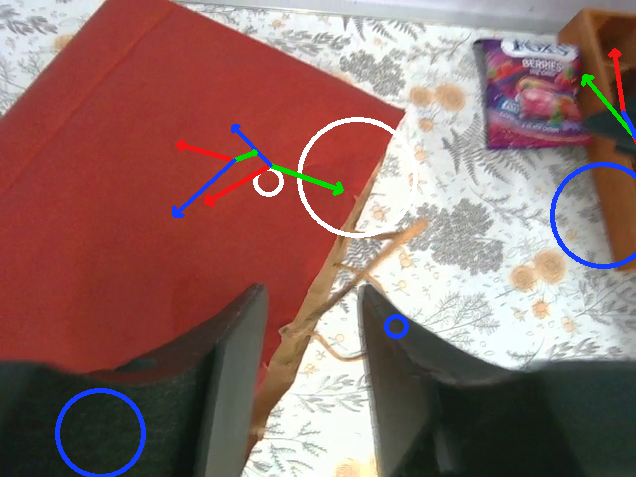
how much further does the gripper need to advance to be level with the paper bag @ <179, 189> 9.9 centimetres.
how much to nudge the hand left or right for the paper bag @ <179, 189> Left by 8.4 centimetres.
